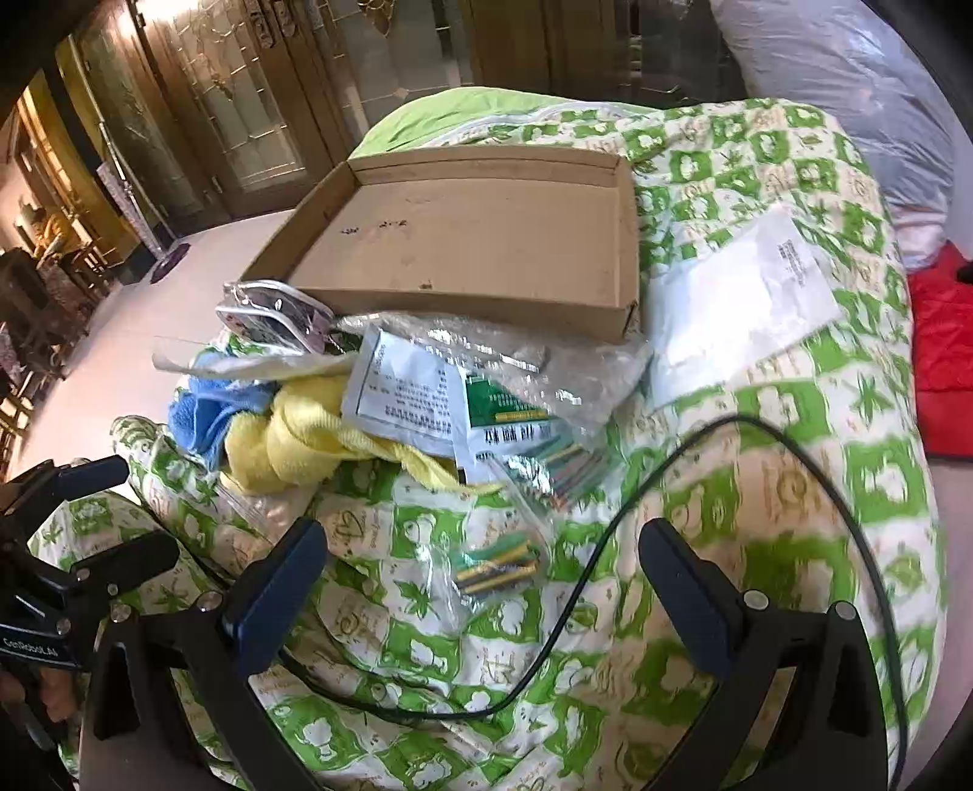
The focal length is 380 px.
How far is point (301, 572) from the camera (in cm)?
8.3
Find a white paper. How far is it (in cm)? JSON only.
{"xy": [396, 393], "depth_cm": 19.9}
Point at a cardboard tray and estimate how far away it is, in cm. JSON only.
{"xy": [518, 234], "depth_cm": 27.2}
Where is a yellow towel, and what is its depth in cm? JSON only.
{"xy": [298, 446], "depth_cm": 16.9}
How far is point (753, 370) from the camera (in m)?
0.153
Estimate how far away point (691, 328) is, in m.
0.199
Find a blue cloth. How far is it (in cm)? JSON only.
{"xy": [200, 413], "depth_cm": 19.7}
